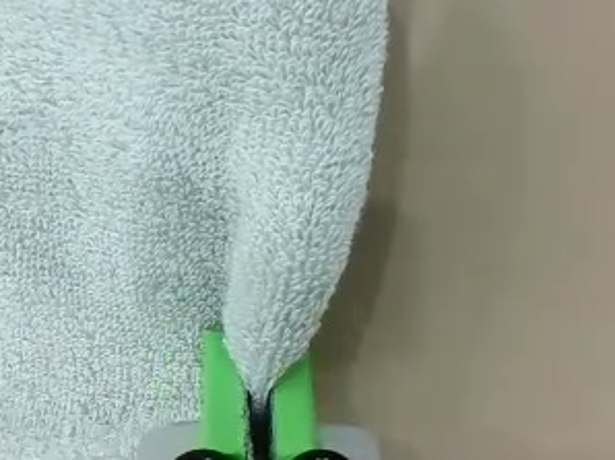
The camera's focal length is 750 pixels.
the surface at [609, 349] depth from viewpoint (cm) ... 15.0
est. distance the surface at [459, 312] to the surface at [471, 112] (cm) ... 4.2
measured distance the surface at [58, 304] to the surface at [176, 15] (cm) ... 6.4
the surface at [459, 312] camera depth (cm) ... 15.4
